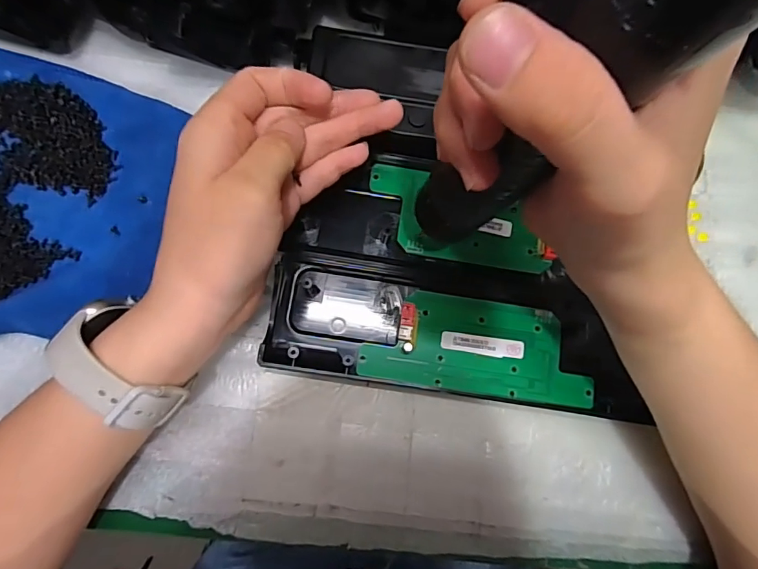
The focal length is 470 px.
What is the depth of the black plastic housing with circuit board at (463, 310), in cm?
27.8
